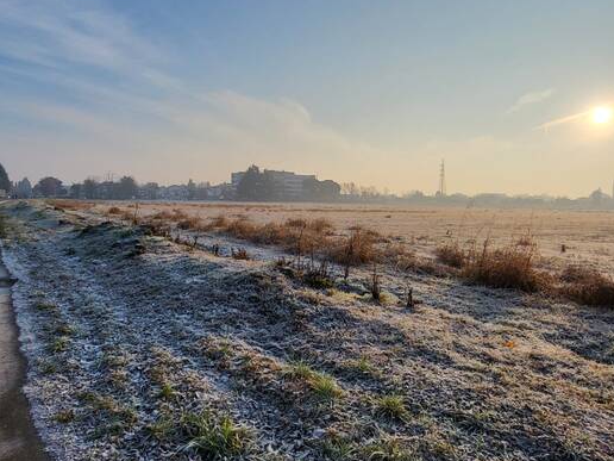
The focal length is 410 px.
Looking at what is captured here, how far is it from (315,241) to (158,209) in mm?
42138

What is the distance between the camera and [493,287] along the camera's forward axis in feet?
31.9

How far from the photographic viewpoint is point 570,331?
680cm

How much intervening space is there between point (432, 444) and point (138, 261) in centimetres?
868

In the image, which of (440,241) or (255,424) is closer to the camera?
(255,424)

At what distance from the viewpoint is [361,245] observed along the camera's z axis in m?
12.6

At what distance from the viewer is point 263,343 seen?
214 inches

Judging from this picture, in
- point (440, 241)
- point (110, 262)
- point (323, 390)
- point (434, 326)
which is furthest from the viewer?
point (440, 241)

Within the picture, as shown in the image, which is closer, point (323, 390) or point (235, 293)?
point (323, 390)

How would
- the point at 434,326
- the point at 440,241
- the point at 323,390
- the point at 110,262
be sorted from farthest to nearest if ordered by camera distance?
the point at 440,241, the point at 110,262, the point at 434,326, the point at 323,390

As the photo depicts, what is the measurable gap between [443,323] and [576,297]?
4158 mm

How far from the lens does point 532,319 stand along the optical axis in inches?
290

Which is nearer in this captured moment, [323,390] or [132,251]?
[323,390]

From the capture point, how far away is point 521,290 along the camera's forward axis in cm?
946

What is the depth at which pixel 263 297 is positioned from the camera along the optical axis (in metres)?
6.93

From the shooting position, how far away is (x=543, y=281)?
961cm

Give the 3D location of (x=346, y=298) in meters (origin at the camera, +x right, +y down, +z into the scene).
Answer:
(0.69, 1.19, 7.28)

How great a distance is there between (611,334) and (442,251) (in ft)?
22.8

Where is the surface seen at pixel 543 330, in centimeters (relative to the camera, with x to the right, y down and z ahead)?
(375, 159, 678)

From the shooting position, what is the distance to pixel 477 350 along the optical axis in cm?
531

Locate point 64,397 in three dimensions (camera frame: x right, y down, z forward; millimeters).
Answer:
(-2450, 1687, 4054)

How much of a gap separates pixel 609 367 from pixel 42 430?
20.4 feet

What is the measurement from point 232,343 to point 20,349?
2797 millimetres
